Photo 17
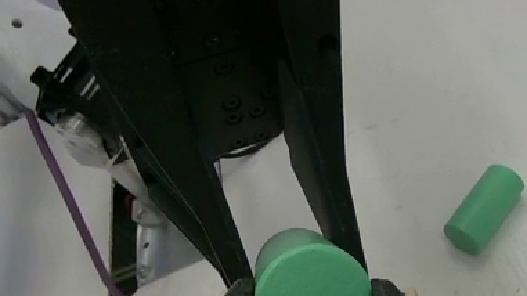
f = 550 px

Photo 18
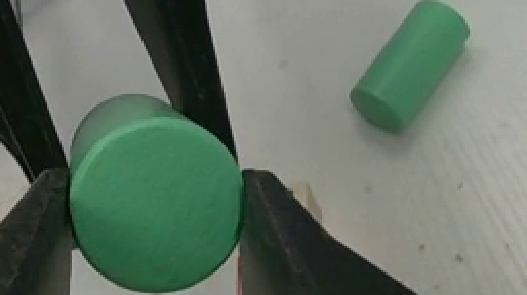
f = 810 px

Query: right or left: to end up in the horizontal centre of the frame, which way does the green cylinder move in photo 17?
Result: left
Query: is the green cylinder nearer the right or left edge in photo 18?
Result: right
